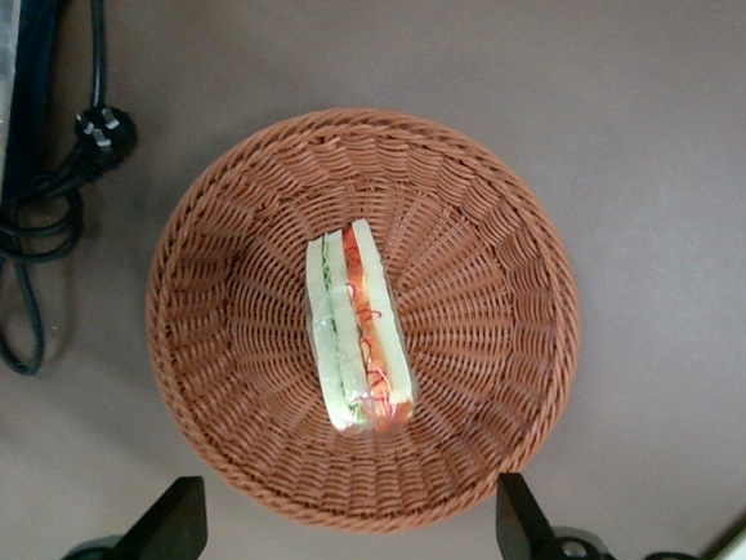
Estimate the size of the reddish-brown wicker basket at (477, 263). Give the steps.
True span ≈ 29.1 cm
Opposite edges: (150, 284), (576, 355)
Span in the image = √((576 − 150)² + (355 − 284)²) = 432 px
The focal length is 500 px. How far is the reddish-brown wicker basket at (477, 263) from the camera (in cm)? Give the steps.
Depth = focal length × true span ÷ span in the image = 500 × 29.1 ÷ 432 = 33.7 cm
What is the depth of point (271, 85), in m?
0.359
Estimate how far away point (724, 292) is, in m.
0.368
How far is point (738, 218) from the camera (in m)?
0.357
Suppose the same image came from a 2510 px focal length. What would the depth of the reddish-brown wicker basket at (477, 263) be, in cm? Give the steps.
Depth = focal length × true span ÷ span in the image = 2510 × 29.1 ÷ 432 = 169.1 cm
